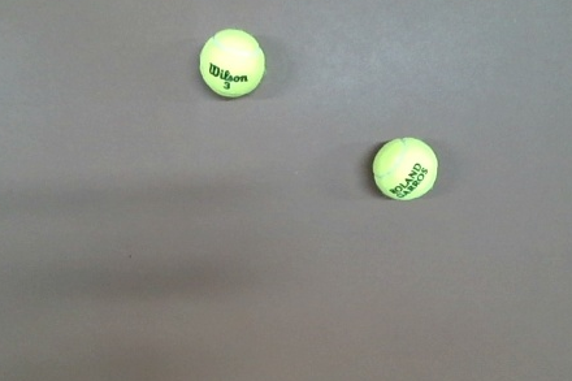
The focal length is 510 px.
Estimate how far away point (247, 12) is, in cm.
54.6
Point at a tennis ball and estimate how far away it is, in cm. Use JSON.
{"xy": [233, 66], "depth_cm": 50.5}
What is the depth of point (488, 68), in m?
0.556
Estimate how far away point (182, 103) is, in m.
0.570
